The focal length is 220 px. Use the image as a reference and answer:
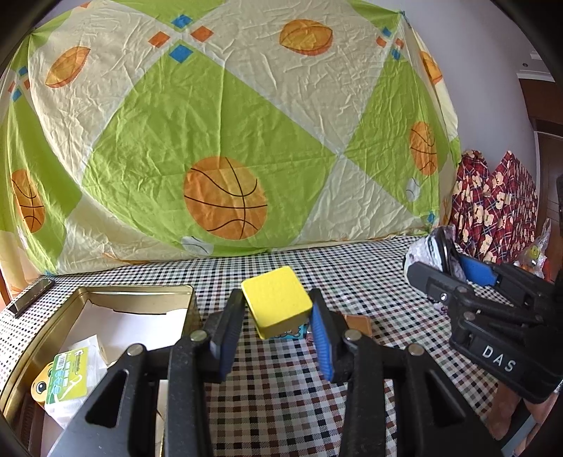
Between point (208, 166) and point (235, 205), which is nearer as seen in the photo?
point (208, 166)

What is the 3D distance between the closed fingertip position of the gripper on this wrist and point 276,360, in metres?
0.111

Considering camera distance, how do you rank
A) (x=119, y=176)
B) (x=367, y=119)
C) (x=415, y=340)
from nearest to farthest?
(x=415, y=340)
(x=119, y=176)
(x=367, y=119)

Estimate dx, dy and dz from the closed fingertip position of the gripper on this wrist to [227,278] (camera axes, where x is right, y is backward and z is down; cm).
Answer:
(-8.3, -23.4, 3.1)

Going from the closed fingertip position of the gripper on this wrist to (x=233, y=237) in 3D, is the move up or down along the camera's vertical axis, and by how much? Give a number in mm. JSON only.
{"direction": "up", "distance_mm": 41}

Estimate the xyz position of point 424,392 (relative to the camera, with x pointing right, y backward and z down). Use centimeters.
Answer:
(4.7, -4.2, 4.8)

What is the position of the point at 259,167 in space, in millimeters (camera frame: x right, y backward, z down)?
(-29, -377, -134)

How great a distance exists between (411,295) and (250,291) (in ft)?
0.968

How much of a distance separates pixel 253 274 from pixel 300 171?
21.3 cm

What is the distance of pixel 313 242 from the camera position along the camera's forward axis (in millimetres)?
466

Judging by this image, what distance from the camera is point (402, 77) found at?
386mm

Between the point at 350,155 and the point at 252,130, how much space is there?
8.45 inches

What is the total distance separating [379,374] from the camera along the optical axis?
5.4 centimetres

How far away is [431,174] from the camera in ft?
1.583

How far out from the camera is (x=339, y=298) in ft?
0.979

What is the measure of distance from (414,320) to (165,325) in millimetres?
324

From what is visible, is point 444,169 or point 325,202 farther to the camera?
point 444,169

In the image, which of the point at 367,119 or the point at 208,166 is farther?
the point at 367,119

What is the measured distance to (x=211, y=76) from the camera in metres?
0.297

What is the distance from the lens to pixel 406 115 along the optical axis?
42.2 centimetres

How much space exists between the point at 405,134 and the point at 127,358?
2.096ft

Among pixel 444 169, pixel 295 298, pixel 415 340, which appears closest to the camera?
pixel 295 298

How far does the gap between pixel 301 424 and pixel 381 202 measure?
1.590 feet

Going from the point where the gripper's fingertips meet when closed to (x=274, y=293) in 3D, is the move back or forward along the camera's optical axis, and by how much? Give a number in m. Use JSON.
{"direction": "back", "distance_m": 0.024}

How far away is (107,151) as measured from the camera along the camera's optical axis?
0.923ft

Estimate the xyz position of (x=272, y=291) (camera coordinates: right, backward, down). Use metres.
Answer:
(-0.001, -0.107, 0.026)

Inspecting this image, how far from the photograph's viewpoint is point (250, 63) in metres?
0.307
